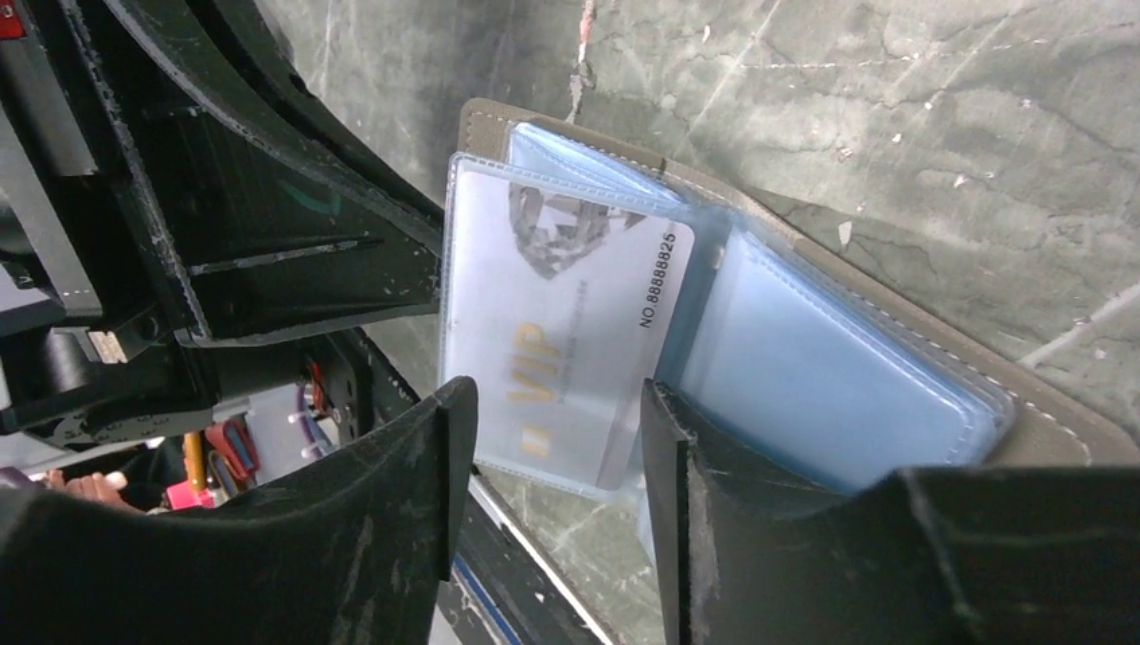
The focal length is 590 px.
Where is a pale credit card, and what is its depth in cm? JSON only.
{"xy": [563, 262], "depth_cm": 12.9}
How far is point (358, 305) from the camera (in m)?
0.172
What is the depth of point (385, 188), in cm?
16.3
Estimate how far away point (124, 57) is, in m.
0.132
